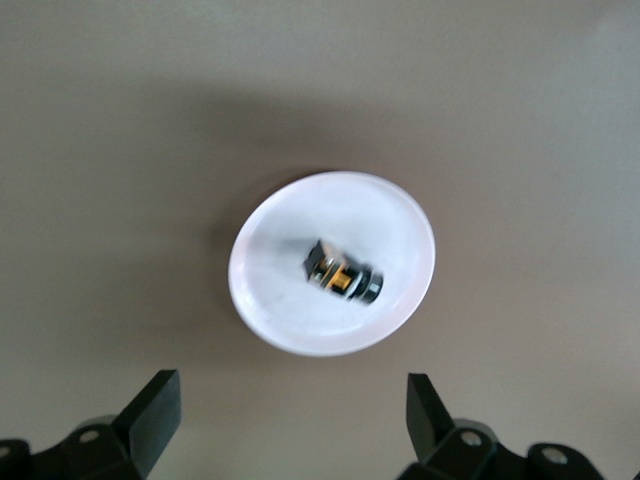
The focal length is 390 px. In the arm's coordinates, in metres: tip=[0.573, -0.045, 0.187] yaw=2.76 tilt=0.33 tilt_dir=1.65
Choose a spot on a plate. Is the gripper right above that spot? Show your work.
Plate: at (358, 212)
Going straight down, the gripper lands at: (273, 224)
Error right in the image: about 0.076 m
Error up in the image: about 0.005 m
Image right, in the arm's axes = (cos(yaw), sin(yaw)) = (cos(2.76), sin(2.76)) = (-0.928, 0.372)
Image up, in the arm's axes = (-sin(yaw), cos(yaw)) = (-0.372, -0.928)
Move = error right * image right + error up * image up = 0.076 * (-0.928, 0.372) + 0.005 * (-0.372, -0.928) = (-0.072, 0.024) m
Target = tip + move = (0.573, -0.045) + (-0.072, 0.024) = (0.501, -0.021) m
Distance to move = sqrt((-0.072)^2 + 0.024^2) = 0.076 m
Lined up (within 0.02 m)? 0.076 >= 0.02, so no
